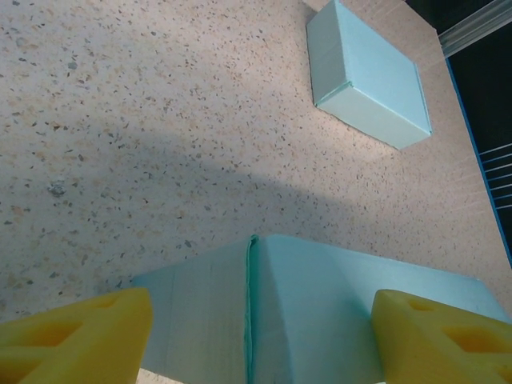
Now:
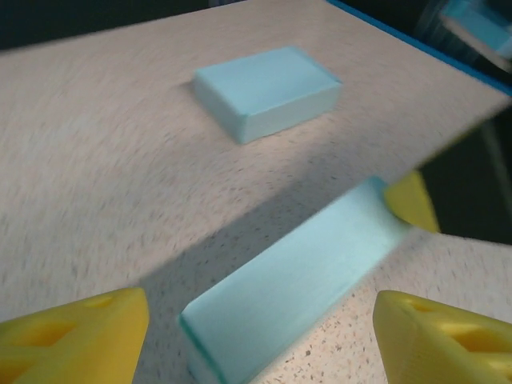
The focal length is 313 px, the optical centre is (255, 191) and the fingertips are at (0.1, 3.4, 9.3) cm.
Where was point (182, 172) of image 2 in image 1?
[251, 78]
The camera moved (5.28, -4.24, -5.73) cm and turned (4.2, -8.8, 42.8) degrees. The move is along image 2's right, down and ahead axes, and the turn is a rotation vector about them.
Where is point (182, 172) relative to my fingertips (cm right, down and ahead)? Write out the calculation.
Match in image 1: (251, 78)
Lens distortion: small
With the camera's turn undone = (251, 78) rotated by (-4.2, 8.8, -42.8) degrees = (229, 117)
Disparity in y = 117 − 172 = -55 px
Pixels from centre = 117 − 191 = -74 px
Depth = (focal length × move down − pixels from centre × move ahead) ÷ disparity = (313 × (-4.24) − (-74) × (-5.73)) ÷ (-55) = (-1327.12 − 424.02) ÷ (-55) = -1751.14 ÷ (-55) = 31.8 cm
Right of the camera = (x − centre x) × depth ÷ focal length = (182 − 255) × 31.8 ÷ 313 = -7.4 cm
Down from the camera = (y − centre y) × depth ÷ focal length = (172 − 191) × 31.8 ÷ 313 = -1.9 cm
Offset = (right, down, depth) − fingertips = (-7.4, -1.9, 31.8) − (0.1, 3.4, 9.3) = (-7.5, -5.3, 22.5) cm
Would closing now pinch that exact spot? no
